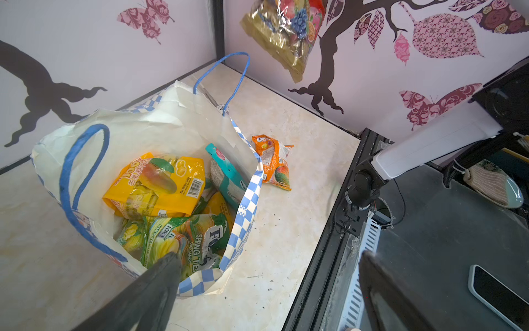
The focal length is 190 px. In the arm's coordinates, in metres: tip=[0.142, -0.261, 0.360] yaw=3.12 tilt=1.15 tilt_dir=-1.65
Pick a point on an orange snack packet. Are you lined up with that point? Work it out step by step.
Orange snack packet: at (272, 151)
Where the gripper would land if it went straight down: (244, 303)
Error right in the image ≈ 0.054 m
Error up in the image ≈ 0.312 m
Image right, in the arm's axes = (cos(yaw), sin(yaw)) = (cos(3.12), sin(3.12)) = (-1.000, 0.022)
Image up, in the arm's axes = (-sin(yaw), cos(yaw)) = (-0.022, -1.000)
Move = error right * image right + error up * image up = 0.054 * (-1.000, 0.022) + 0.312 * (-0.022, -1.000) = (-0.061, -0.311) m
New position = tip + move = (0.142, -0.261) + (-0.061, -0.311) = (0.081, -0.572) m
Distance to move = sqrt((-0.061)^2 + (-0.311)^2) = 0.317 m
Lined up (within 0.02 m)? 0.317 >= 0.02, so no
